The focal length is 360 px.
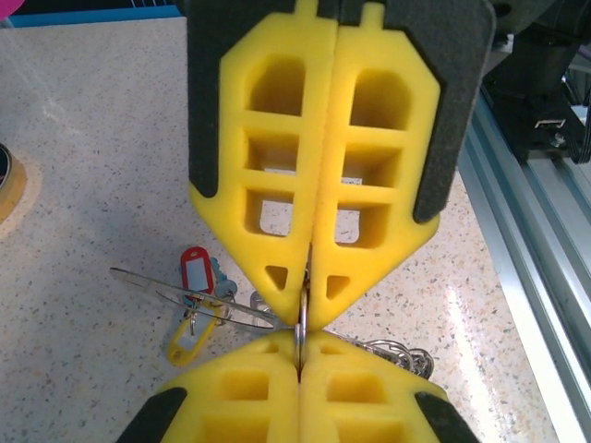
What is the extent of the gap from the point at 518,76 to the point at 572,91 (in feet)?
0.28

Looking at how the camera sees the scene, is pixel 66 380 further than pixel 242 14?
Yes

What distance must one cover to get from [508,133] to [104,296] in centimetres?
38.2

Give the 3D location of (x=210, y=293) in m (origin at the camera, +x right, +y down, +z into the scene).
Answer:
(-0.062, 0.053, 0.260)

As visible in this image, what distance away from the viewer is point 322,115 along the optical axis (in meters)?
0.07

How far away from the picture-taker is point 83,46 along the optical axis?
52.1 cm

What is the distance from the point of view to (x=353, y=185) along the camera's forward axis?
71mm

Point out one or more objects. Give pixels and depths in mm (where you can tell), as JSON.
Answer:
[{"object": "red-headed key", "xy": [196, 269], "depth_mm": 268}, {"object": "thin metal ring", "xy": [300, 337]}, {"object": "table", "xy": [111, 138], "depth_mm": 384}, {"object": "yellow-headed key", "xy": [188, 338], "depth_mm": 245}]

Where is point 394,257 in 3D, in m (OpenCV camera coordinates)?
(0.021, 0.008, 0.075)

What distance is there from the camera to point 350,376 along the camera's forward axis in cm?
7.2

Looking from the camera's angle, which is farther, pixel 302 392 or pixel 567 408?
pixel 567 408

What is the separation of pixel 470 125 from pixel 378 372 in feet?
1.19

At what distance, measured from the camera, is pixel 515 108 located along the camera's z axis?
355mm

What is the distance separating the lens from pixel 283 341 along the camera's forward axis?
0.09 meters

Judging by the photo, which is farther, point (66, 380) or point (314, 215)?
point (66, 380)

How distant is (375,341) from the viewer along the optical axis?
0.23 meters

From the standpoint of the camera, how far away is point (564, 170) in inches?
12.42
